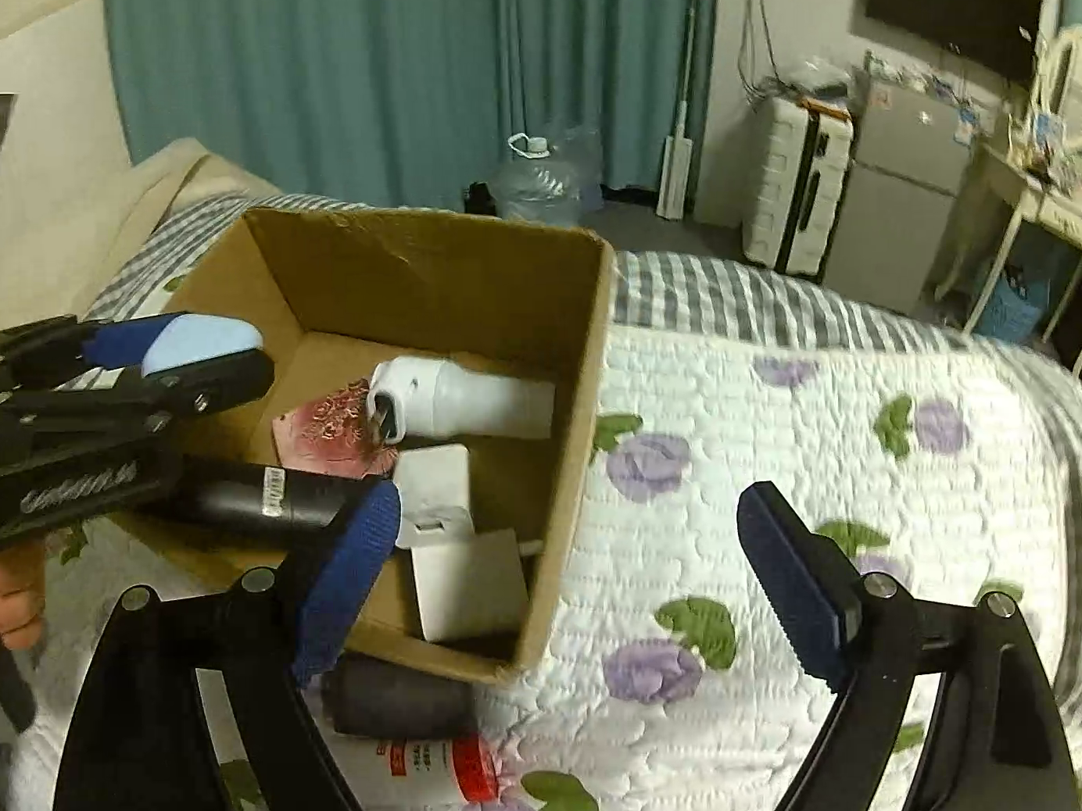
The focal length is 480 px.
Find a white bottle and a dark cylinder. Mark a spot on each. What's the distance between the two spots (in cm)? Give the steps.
White bottle: at (462, 409), depth ≈ 23.9 cm
Dark cylinder: at (399, 698), depth ≈ 15.9 cm
Gap across the image ≈ 12.2 cm
Depth gap = 23.9 - 15.9 = 8.0 cm
Total distance = √(gap across the image² + depth gap²) = √(12.2² + 8.0²) = 14.6 cm
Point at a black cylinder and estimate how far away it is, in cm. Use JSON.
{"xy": [266, 502], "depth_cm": 18.3}
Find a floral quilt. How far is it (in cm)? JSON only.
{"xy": [845, 451], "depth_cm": 25.0}
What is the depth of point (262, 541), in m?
0.186
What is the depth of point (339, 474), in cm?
23.4
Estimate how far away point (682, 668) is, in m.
0.186
